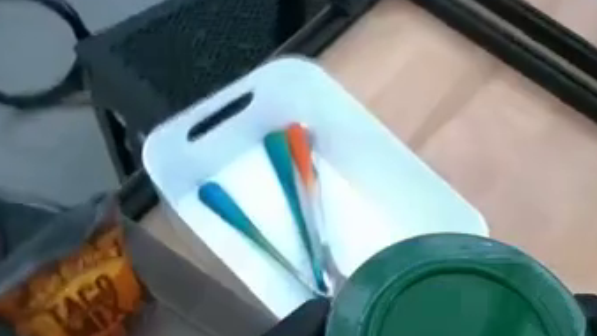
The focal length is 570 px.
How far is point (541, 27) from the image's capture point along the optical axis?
1.825 feet

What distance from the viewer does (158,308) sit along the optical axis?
387 millimetres

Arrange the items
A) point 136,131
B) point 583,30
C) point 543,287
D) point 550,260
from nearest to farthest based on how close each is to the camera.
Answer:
point 543,287, point 550,260, point 583,30, point 136,131

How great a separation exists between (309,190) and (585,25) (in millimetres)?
379

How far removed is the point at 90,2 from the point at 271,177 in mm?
1406

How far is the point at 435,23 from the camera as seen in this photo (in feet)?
1.85

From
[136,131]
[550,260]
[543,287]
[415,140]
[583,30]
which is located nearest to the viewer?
[543,287]

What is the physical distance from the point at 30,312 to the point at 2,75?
1.33m

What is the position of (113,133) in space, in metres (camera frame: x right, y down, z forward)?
(-0.288, -0.052, 0.980)

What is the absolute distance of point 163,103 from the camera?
2.681ft

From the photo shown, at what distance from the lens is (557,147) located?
499 millimetres

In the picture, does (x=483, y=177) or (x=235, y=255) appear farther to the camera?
(x=483, y=177)

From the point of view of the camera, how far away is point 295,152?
17.68 inches

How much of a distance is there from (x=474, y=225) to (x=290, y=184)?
148mm

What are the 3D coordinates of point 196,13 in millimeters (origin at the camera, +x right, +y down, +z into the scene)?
(-145, -228, 909)

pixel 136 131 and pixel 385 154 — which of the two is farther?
pixel 136 131

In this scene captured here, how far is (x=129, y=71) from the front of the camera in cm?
84.0

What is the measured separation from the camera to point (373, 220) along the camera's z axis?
0.42 meters

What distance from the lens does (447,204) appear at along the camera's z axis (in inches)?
14.25

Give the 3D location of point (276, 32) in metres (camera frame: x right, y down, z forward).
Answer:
(-0.019, -0.134, 0.595)

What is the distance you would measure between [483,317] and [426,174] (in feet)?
0.94

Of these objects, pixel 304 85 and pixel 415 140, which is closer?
pixel 304 85
